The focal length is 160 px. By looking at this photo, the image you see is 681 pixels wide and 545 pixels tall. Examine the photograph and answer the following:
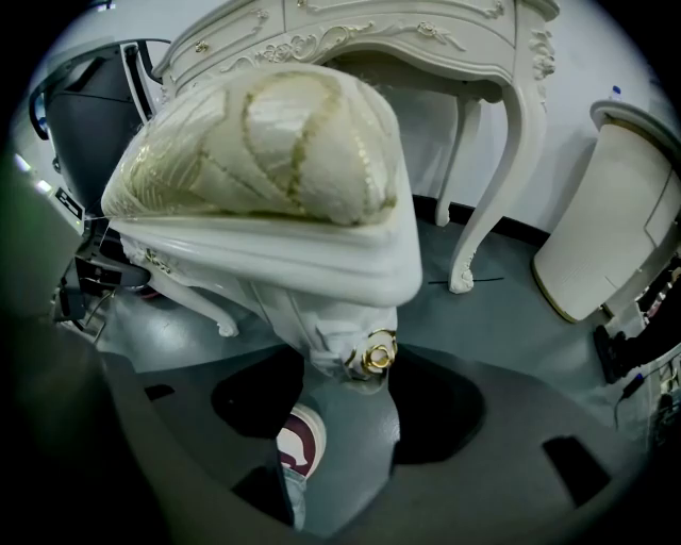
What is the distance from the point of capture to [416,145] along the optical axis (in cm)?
37.7

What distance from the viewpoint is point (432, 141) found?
351mm

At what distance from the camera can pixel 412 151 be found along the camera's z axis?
1.297 ft
